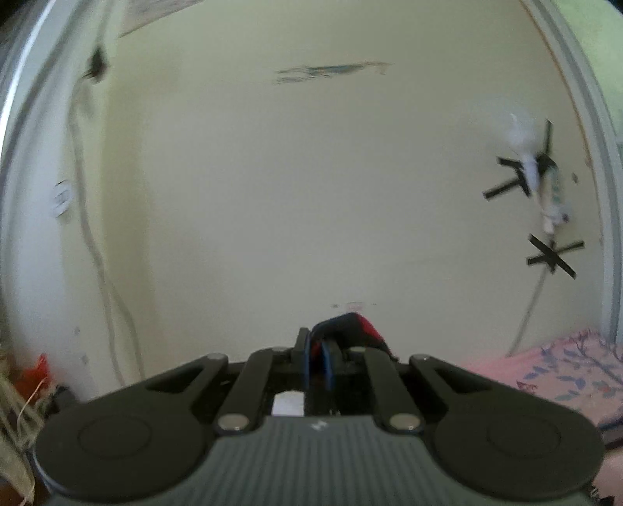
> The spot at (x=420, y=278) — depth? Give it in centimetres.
56.1 centimetres, roughly.
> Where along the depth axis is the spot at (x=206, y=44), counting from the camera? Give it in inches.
Depth: 21.2 inches.
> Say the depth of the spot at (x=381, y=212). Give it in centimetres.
Estimated at 55.3 centimetres.
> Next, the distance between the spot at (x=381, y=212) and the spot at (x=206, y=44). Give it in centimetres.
61.8 centimetres
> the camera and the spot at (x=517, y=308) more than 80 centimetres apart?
no
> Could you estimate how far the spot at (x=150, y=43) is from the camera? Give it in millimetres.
I'd estimate 543 millimetres.
